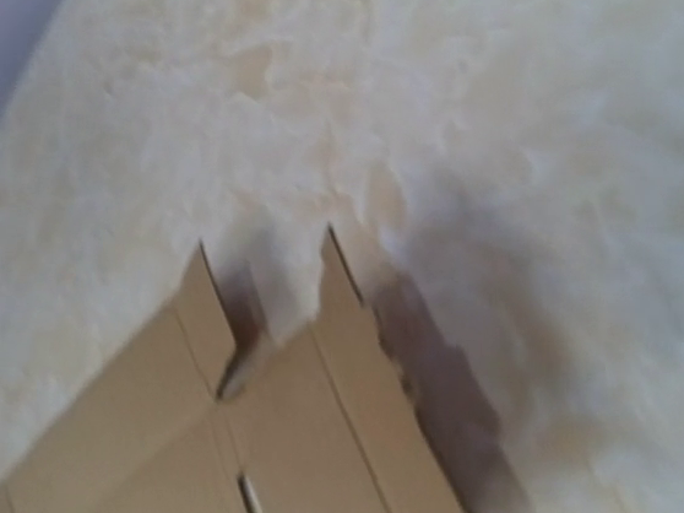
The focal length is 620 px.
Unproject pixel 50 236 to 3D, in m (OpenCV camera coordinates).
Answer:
(-0.183, -0.012, 0.372)

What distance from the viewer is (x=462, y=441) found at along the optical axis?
6.49 inches

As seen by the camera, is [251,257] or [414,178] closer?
[414,178]

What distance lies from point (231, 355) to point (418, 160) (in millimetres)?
96

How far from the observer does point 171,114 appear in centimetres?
31.2

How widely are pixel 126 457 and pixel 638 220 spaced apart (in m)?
0.226

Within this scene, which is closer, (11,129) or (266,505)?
(266,505)

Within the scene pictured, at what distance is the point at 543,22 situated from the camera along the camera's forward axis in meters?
0.183

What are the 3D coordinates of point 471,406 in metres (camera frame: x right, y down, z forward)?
(0.035, 0.041, 0.166)

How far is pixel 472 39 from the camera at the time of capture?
0.199 meters

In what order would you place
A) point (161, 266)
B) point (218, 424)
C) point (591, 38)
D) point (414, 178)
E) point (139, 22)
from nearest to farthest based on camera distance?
1. point (591, 38)
2. point (414, 178)
3. point (218, 424)
4. point (161, 266)
5. point (139, 22)

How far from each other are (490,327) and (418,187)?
5.3cm

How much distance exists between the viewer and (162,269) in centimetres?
27.9

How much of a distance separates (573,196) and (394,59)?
0.090m

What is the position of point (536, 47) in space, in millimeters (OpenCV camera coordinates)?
(60, -65, 183)

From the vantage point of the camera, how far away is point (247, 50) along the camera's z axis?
28.3 cm

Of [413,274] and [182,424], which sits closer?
[413,274]

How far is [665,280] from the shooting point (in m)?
0.142

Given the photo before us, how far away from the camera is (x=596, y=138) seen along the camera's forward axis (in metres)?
0.163

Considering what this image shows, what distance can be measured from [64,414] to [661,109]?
0.303 meters

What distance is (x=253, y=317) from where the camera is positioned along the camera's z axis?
231 millimetres

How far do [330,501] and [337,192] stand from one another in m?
0.104

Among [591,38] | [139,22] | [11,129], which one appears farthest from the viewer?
[11,129]
